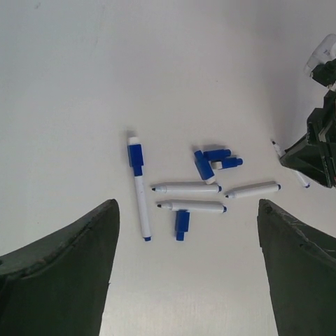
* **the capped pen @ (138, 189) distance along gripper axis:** 0.11 meters
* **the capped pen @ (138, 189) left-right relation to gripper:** left
